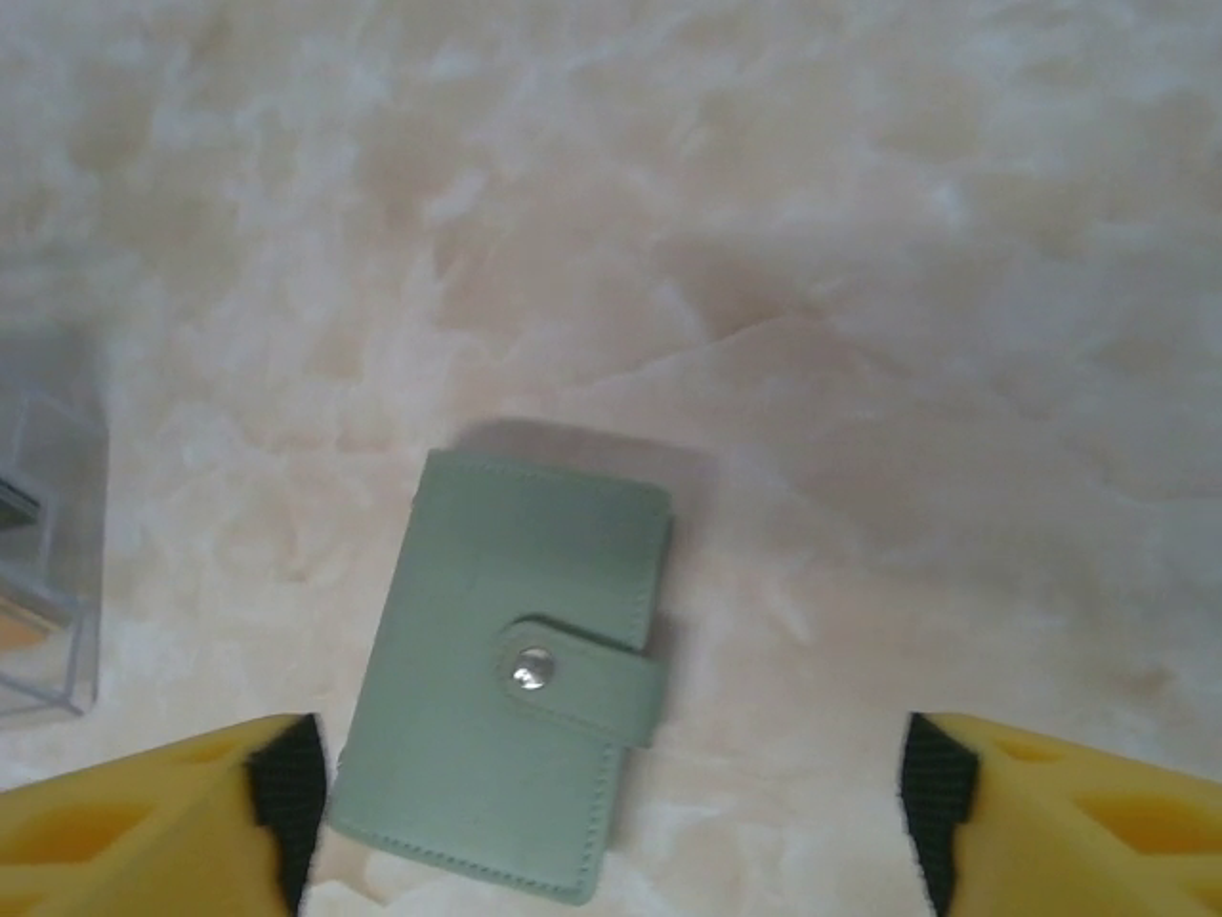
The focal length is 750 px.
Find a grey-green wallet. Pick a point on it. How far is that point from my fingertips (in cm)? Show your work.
Where the fingertips would meet: at (616, 750), depth ≈ 9.3 cm
Grey-green wallet: at (510, 688), depth ≈ 19.1 cm
Forward = object depth − fingertip depth = 19.1 − 9.3 = 9.8 cm
Right of the fingertips ≈ -2.6 cm
Down from the fingertips ≈ 2.1 cm
Total distance = √(forward² + right² + down²) = √(9.8² + (-2.6)² + 2.1²) = 10.4 cm
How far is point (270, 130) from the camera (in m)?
0.279
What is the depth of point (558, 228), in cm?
24.5
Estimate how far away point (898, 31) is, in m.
0.239
